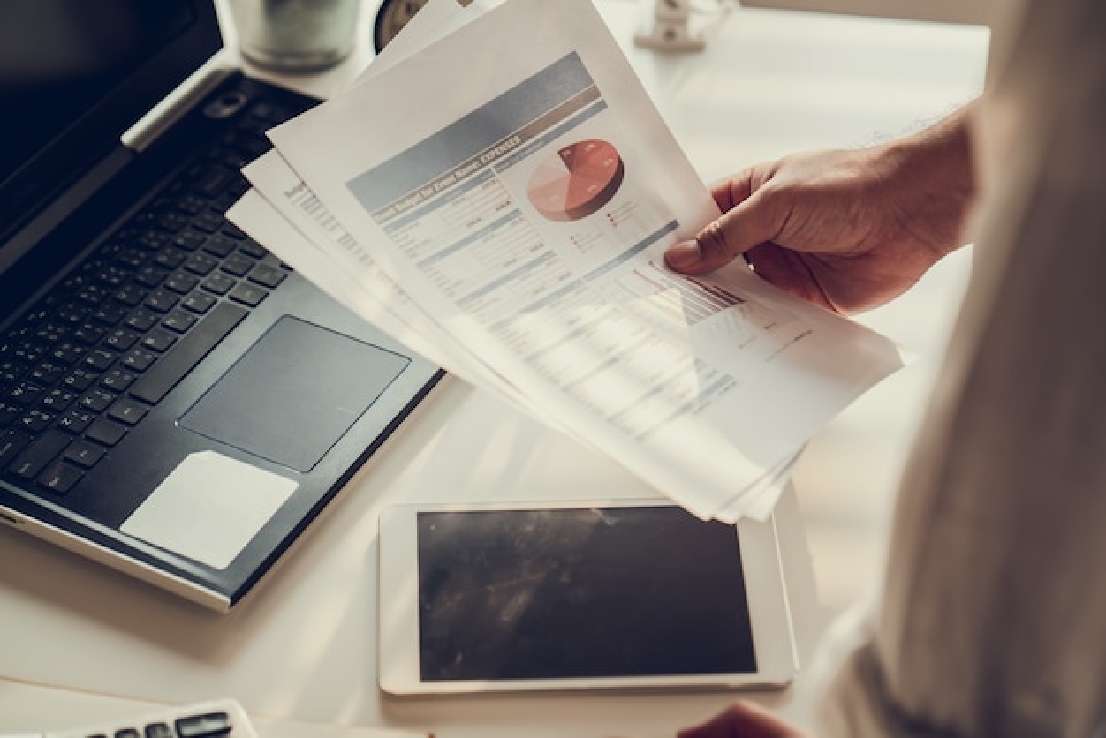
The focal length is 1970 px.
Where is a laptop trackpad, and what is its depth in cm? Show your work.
Pixel: (294, 392)
Endpoints: (189, 429), (405, 357)
Span in the image = √((405 − 189)² + (429 − 357)²) = 228 px
Actual span ≈ 12.0 cm
Depth = focal length × actual span / span in the image = 1970 × 12.0 / 228 = 103.7 cm
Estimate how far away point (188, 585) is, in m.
0.955
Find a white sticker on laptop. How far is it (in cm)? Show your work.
Pixel: (209, 507)
Endpoints: (124, 532), (295, 482)
Span in the image = √((295 − 124)² + (532 − 482)²) = 178 px
Actual span ≈ 8.9 cm
Depth = focal length × actual span / span in the image = 1970 × 8.9 / 178 = 98.5 cm
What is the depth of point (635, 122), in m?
1.044
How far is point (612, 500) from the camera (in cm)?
100.1
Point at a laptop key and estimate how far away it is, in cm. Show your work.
Pixel: (188, 353)
Endpoints: (138, 398), (237, 306)
Span in the image = √((237 − 138)² + (398 − 306)²) = 135 px
Actual span ≈ 7.2 cm
Depth = focal length × actual span / span in the image = 1970 × 7.2 / 135 = 105.1 cm
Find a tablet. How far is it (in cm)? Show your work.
Pixel: (580, 599)
Endpoints: (382, 595), (785, 606)
Span in the image = √((785 − 382)² + (606 − 595)²) = 403 px
Actual span ≈ 19.6 cm
Depth = focal length × actual span / span in the image = 1970 × 19.6 / 403 = 95.8 cm
